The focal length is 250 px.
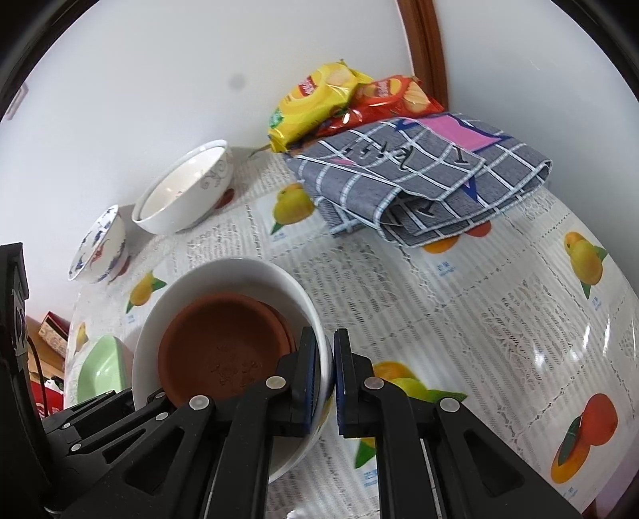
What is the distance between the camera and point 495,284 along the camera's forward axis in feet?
0.55

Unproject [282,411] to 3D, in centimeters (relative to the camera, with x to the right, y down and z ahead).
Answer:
(-1.3, 4.4, 6.8)

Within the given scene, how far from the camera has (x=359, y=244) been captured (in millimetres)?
226

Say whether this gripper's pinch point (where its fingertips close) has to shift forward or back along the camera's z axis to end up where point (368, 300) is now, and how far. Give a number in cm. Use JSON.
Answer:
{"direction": "forward", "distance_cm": 6.5}

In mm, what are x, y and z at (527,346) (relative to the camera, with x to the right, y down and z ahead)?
(152, 56, 132)

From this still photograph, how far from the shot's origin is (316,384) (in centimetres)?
8.8

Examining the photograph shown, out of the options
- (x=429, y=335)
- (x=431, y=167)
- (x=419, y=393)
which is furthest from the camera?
(x=431, y=167)

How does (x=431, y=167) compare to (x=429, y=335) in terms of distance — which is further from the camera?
(x=431, y=167)

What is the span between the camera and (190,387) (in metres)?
0.11

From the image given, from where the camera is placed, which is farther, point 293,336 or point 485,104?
point 485,104

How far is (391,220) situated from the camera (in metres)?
0.20

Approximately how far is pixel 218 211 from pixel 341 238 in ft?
0.67

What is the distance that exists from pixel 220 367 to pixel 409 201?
20.0 cm

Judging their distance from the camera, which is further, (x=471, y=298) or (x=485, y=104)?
(x=485, y=104)

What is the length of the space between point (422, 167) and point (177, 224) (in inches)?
12.58

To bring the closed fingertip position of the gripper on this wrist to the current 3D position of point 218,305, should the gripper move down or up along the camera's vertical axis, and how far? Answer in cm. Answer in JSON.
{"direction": "up", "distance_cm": 1.8}

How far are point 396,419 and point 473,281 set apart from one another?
15.7 centimetres

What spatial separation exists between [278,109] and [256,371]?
14.75 inches

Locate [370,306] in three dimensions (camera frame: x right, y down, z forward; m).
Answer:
(0.036, 0.027, 0.191)

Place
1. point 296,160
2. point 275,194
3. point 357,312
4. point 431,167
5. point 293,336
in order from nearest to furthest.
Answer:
point 293,336, point 357,312, point 431,167, point 296,160, point 275,194

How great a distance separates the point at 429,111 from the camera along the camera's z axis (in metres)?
0.27

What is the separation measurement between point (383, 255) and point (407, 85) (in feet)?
0.91

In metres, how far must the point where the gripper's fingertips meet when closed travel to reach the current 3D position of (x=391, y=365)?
0.06

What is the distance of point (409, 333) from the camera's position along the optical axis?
0.17m

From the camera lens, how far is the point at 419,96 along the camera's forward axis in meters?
0.27

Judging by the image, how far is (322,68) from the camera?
28.4 cm

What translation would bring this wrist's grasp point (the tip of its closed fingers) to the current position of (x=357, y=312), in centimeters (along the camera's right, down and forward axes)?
(2.5, -0.5, 6.2)
